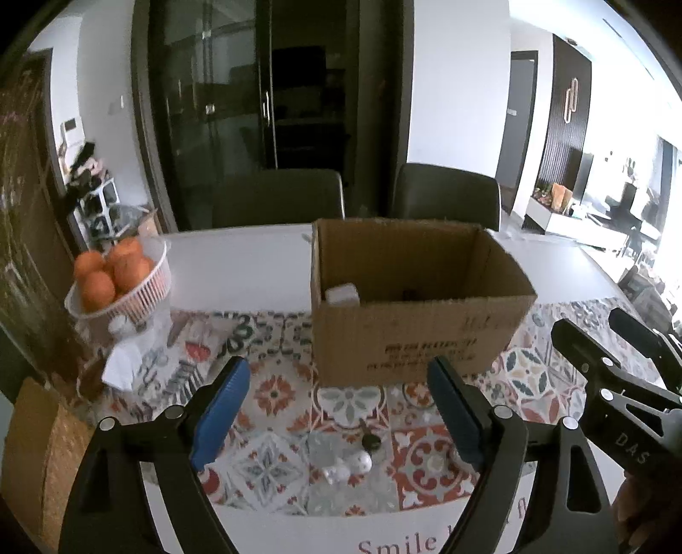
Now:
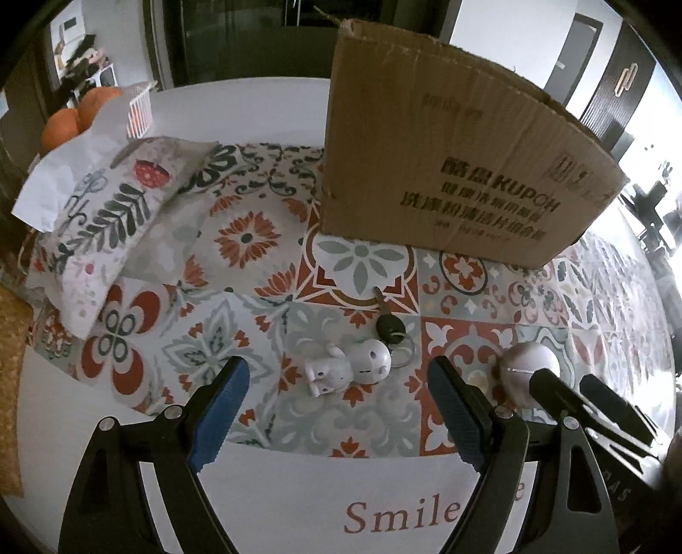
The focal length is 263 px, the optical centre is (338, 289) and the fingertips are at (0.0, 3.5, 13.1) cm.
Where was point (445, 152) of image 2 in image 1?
[384, 343]
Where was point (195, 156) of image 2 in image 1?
[224, 333]
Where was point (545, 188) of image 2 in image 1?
[462, 336]
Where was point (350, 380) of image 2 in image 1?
[349, 474]
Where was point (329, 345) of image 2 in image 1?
[335, 456]
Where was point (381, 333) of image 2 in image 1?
[365, 445]
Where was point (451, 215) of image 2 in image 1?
[401, 366]
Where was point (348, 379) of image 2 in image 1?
[348, 473]
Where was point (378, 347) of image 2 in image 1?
[362, 455]
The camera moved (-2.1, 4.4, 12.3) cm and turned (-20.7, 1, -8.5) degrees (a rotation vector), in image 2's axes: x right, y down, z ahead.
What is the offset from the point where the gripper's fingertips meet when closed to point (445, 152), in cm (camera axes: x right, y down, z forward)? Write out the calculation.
Match in image 1: (384, 343)
Lens distortion: too large to triangulate
Depth ≈ 12.3 cm
Right of the camera ≈ 6.0 cm
Down from the camera ≈ -7.6 cm
Offset = (right, down, depth) − fingertips = (6.0, -7.6, 12.3) − (0.0, 3.5, 13.1) = (6.0, -11.1, -0.8) cm
Between the fingers? no
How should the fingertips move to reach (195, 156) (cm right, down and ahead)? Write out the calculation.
Match in image 1: (224, 333)
Lens distortion: too large to triangulate
Depth ≈ 20.3 cm
Right of the camera ≈ -13.9 cm
Down from the camera ≈ -13.0 cm
Offset = (right, down, depth) − fingertips = (-13.9, -13.0, 20.3) − (0.0, 3.5, 13.1) = (-13.9, -16.5, 7.2) cm
Between the fingers? no
